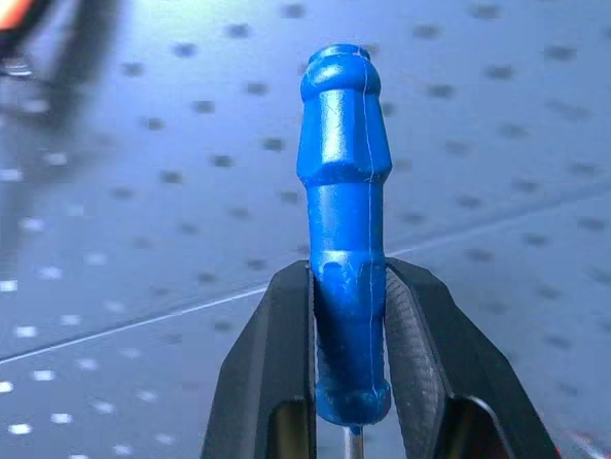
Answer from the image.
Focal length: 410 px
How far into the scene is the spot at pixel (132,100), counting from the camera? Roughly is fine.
7 in
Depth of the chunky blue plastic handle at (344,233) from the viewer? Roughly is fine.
3 in
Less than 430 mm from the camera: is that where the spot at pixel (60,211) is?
yes
